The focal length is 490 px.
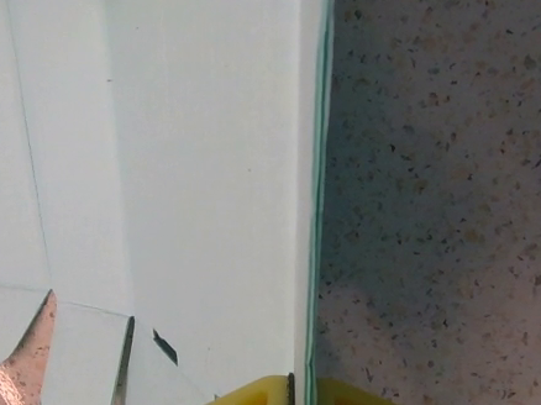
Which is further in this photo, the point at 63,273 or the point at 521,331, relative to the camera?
the point at 63,273

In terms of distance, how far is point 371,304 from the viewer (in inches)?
6.76

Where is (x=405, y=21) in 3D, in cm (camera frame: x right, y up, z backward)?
(4.5, 6.0, -16.2)

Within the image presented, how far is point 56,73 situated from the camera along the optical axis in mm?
182

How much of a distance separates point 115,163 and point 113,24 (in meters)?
0.049

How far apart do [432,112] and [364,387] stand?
101 millimetres

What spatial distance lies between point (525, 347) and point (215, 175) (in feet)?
0.397

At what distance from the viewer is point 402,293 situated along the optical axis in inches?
6.64

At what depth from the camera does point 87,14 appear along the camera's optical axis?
0.175 m

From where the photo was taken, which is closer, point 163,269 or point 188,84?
point 188,84

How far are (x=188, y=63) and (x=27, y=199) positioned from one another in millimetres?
90

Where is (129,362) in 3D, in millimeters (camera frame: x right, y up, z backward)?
(-57, -64, -195)

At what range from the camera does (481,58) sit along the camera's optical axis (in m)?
0.157

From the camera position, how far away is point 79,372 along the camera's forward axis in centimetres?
19.2

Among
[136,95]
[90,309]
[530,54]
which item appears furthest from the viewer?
[90,309]

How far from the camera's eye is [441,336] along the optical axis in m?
0.166

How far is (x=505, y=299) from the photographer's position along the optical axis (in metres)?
0.160

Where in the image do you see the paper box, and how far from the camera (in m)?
(184, 146), 0.165 m
